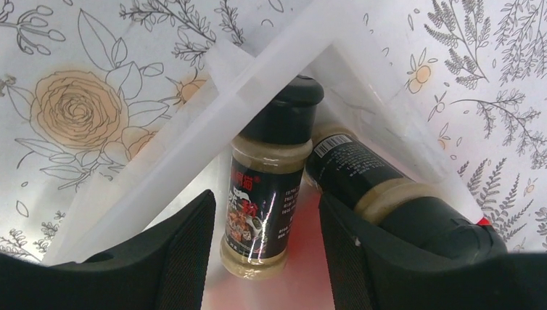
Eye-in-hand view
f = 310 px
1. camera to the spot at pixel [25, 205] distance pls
0.16m
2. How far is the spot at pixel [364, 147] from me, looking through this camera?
0.15m
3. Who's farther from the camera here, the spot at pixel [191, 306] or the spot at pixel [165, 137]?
the spot at pixel [165, 137]
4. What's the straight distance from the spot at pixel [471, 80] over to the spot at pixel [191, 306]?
0.21m
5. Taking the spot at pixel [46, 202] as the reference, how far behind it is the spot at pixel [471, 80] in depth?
0.04m
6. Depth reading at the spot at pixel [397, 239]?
0.09m
